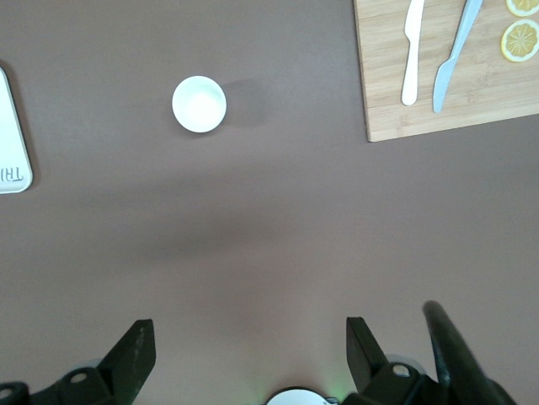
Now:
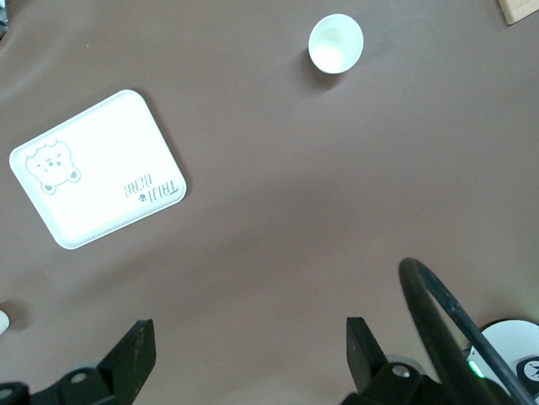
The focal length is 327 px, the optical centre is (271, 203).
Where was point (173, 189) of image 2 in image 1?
[18, 177]
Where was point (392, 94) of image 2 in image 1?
[257, 162]
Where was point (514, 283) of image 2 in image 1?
[317, 360]
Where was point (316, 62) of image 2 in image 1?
[176, 114]
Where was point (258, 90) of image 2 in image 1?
[131, 112]
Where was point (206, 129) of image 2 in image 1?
[69, 130]
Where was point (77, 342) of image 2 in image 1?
out of view
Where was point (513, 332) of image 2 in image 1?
[302, 401]
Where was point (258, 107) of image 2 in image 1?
[127, 128]
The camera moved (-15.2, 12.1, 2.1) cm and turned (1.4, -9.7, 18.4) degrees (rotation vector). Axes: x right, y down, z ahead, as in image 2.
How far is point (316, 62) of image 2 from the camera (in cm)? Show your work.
In image 1: (176, 114)
Lens distortion: small
With the camera's turn undone = (176, 114) rotated by (-1.4, 9.7, -18.4) degrees = (213, 150)
Parallax in x = 213 − 316 = -103 px
Pixels from centre = 213 − 271 = -58 px
Depth = (focal length × move right − pixels from centre × move ahead) ÷ parallax = (327 × (-15.2) − (-58) × 2.1) ÷ (-103) = (-4970.4 − (-121.8)) ÷ (-103) = -4848.6 ÷ (-103) = 47.1 cm
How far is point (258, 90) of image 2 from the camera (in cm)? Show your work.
In image 1: (131, 112)
Lens distortion: small
With the camera's turn undone = (131, 112) rotated by (-1.4, 9.7, -18.4) degrees = (174, 163)
Parallax in x = 174 − 258 = -84 px
Pixels from centre = 174 − 271 = -97 px
Depth = (focal length × move right − pixels from centre × move ahead) ÷ parallax = (327 × (-15.2) − (-97) × 2.1) ÷ (-84) = (-4970.4 − (-203.7)) ÷ (-84) = -4766.7 ÷ (-84) = 56.7 cm
